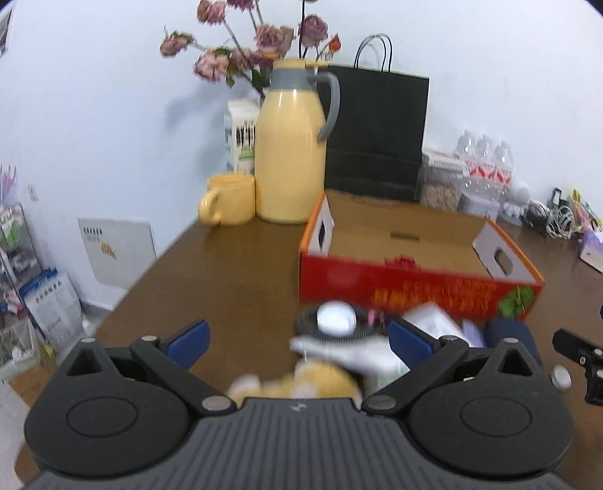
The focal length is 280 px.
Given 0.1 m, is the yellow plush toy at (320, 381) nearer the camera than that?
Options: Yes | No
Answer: No
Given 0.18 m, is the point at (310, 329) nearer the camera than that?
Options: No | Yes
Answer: No
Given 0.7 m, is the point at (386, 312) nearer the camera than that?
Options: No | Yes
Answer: Yes
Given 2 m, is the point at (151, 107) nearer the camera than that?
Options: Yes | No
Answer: Yes
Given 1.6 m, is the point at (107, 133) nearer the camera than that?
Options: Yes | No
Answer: Yes
